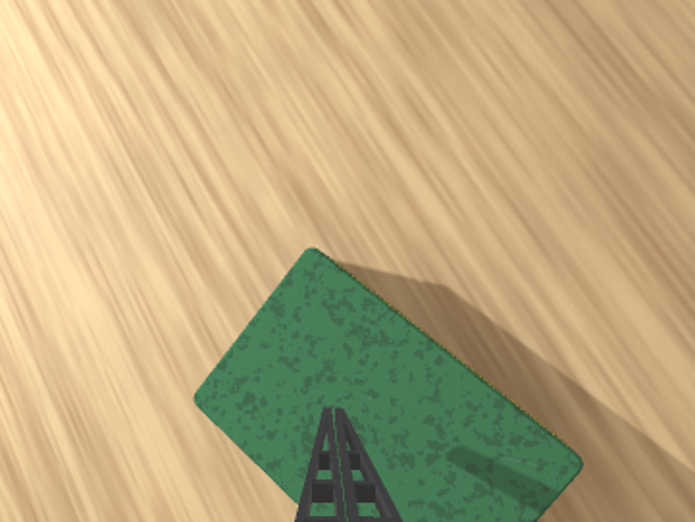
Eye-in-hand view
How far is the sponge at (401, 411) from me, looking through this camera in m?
Approx. 0.193 meters
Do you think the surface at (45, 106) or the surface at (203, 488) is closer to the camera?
The surface at (203, 488)
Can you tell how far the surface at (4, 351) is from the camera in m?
Approx. 0.263 meters
